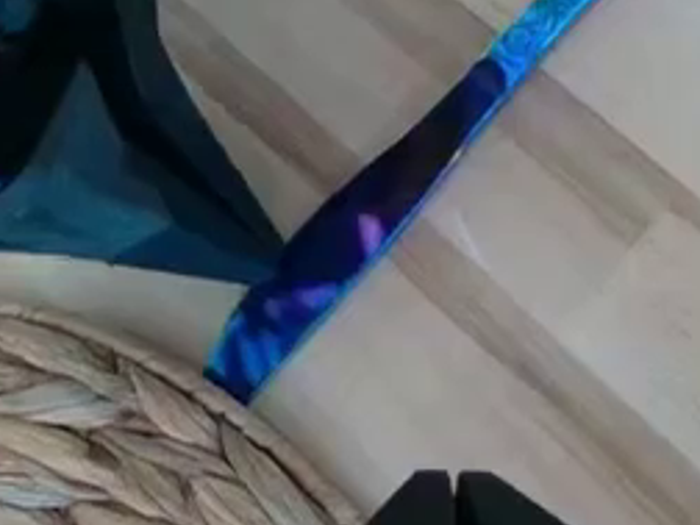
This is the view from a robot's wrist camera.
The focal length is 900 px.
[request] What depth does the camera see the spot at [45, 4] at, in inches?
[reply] 7.1in.
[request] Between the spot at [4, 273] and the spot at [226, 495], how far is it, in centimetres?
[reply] 9.7cm.
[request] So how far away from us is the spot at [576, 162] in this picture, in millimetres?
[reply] 209mm.
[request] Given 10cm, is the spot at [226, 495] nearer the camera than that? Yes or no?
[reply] No.
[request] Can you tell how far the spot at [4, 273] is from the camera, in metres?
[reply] 0.259m.
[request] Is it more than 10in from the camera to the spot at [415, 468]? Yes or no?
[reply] No.
